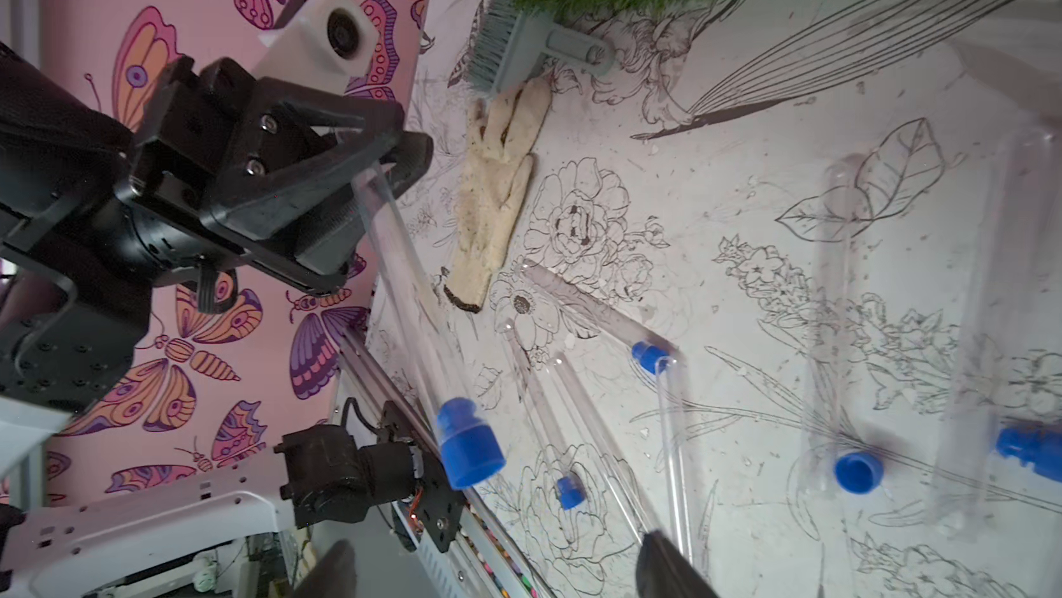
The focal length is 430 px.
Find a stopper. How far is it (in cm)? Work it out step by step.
Position in the image: (471, 442)
Opposite edges: (448, 400), (481, 481)
Apparent size = sqrt((481 - 448)**2 + (481 - 400)**2) = 87 px
Physical size ~ 2.3 cm
Distance from the camera = focal length * physical size / apparent size = 430 * 2.3 / 87 = 11.4 cm
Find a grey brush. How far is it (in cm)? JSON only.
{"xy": [518, 46], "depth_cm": 39.9}
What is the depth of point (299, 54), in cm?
21.6
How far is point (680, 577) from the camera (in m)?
0.08
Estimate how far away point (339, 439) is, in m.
0.45
